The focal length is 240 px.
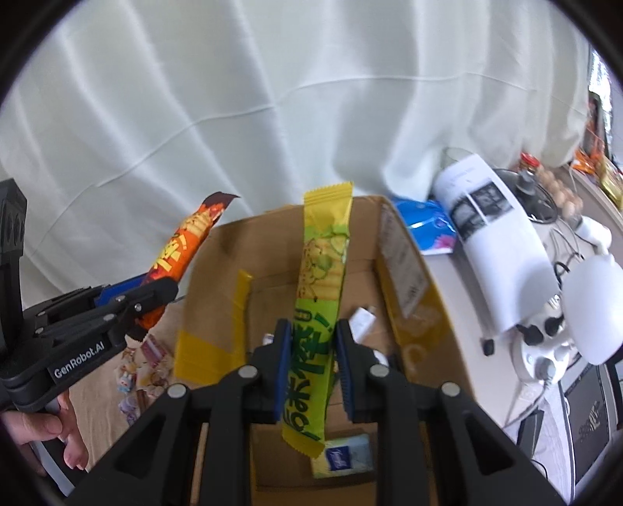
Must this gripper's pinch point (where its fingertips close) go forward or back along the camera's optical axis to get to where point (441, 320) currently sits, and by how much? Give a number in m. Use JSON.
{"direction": "forward", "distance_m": 0.056}

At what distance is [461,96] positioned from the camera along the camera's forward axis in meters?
0.303

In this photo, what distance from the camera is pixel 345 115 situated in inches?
11.76

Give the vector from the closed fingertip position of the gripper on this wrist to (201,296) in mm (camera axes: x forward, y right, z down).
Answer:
(130, -131, 0)

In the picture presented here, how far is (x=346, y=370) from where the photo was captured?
8.5 cm

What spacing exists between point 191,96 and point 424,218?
0.409 meters

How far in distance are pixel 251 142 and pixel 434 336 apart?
32.3cm

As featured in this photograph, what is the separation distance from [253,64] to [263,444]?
480 millimetres

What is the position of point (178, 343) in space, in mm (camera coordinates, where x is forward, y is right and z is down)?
(201, -131, 77)

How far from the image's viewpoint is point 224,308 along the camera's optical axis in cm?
30.2

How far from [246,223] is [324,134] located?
0.570 ft

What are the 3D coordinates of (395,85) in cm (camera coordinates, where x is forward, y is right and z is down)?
(25.7, 11.9, -25.8)

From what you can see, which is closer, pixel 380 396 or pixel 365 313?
pixel 380 396

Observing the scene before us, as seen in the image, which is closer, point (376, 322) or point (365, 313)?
point (365, 313)

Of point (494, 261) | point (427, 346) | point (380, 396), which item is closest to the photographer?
point (380, 396)

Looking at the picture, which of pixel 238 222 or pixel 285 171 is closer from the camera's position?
pixel 238 222

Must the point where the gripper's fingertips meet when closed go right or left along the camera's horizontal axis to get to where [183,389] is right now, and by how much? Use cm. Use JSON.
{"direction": "left", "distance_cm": 4.5}

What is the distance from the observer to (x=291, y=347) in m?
0.116

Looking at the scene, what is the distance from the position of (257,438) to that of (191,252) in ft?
0.882

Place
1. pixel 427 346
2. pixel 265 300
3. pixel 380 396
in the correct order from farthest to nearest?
pixel 265 300 → pixel 427 346 → pixel 380 396

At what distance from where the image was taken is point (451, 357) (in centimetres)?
16.7

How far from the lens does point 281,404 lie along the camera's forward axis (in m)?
0.074

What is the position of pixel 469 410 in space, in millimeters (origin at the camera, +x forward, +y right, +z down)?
(53, 49, 46)

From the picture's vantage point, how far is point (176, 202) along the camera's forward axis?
324 millimetres

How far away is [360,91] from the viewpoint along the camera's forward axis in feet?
0.879

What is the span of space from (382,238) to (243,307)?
229 mm

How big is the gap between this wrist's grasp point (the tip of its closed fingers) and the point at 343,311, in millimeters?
247
